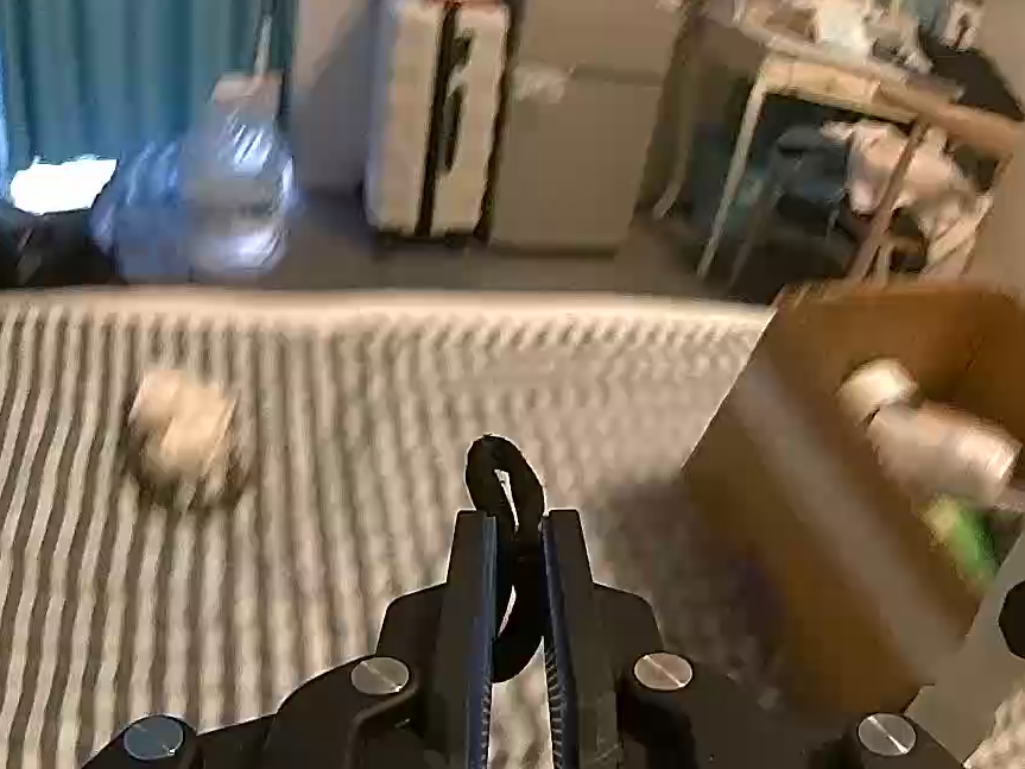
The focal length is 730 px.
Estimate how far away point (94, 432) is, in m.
0.439
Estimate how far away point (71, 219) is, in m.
1.577
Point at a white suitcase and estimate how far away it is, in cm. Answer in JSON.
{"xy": [435, 56], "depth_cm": 156.6}
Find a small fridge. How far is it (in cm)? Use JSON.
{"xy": [594, 29], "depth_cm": 162.7}
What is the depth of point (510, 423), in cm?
50.4
